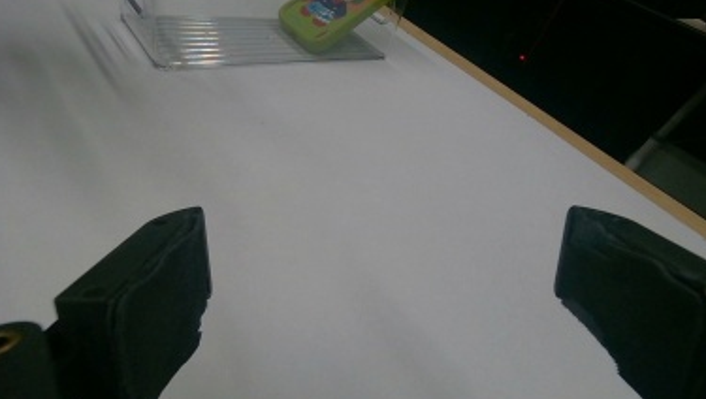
Estimate how far the point at <241, 352> lies from the point at <334, 243> in the physical scene. Reply in plain English.
About 3.2 in.
Is distance camera to the point at <290, 330> smaller than 20 in?
Yes
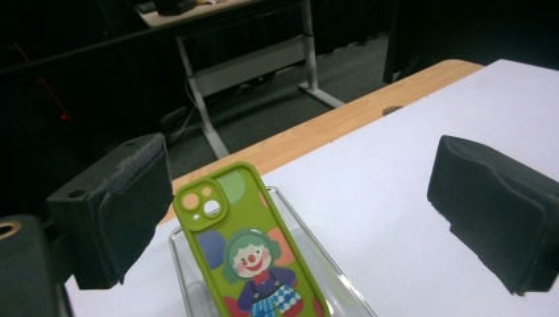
Estimate how far the point at <379, 143> lies from the point at <208, 54> in the physical scene. Reply in plain English.
About 62.9 in.
Is distance camera to the point at <67, 233> smaller than 5.5 in?
Yes
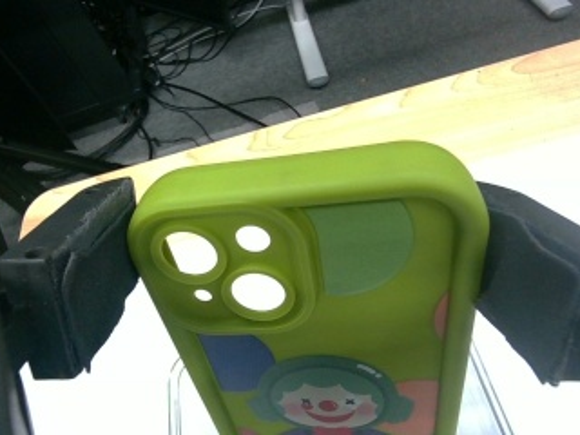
Estimate how far the point at <66, 135> lies from the point at <24, 26> in the physical scene. Reply in plain English.
About 11.6 in.
Is distance camera to the point at <115, 46> smaller than 100 in?
Yes
